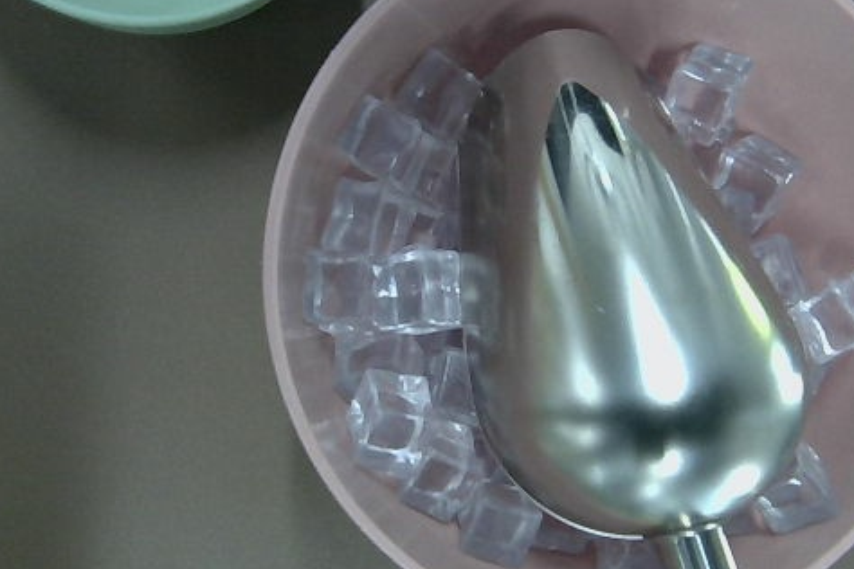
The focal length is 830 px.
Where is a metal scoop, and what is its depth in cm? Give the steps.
Location: (636, 357)
Endpoints: (518, 481), (783, 311)
Span in pixels = sqrt((783 - 518)^2 + (481 - 311)^2) = 315 px
Physical span: about 8.7 cm
Distance = focal length * physical span / span in pixels = 830 * 8.7 / 315 = 22.9 cm
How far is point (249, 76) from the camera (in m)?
0.305
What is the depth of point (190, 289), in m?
0.302
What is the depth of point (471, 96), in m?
0.263
